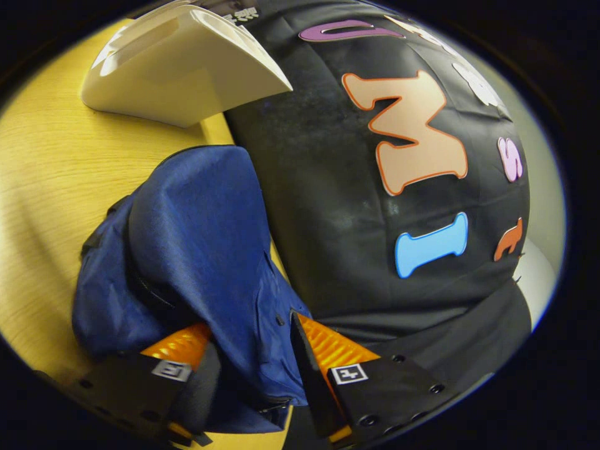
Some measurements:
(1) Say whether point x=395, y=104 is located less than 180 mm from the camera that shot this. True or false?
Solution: False
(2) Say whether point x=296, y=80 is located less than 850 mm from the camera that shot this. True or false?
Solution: True
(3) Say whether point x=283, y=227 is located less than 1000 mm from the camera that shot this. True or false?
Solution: True
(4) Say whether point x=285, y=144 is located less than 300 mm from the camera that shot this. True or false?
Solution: False
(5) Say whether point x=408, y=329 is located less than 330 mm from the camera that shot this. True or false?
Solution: False
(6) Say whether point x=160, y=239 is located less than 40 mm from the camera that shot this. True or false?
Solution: False
